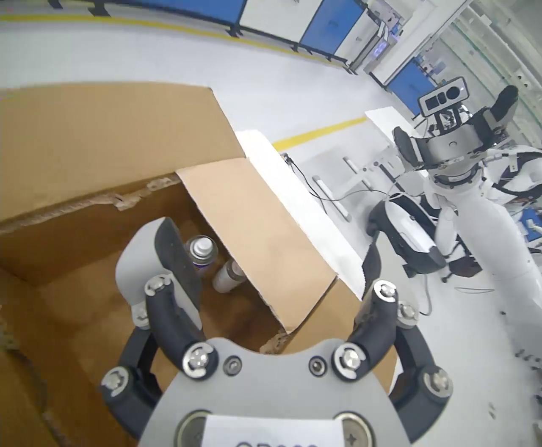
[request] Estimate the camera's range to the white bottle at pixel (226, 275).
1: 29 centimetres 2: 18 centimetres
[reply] 1
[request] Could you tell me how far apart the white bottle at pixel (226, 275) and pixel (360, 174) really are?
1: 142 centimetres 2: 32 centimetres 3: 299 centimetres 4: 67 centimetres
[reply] 1
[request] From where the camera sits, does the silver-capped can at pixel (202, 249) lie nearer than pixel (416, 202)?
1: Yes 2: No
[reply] 1
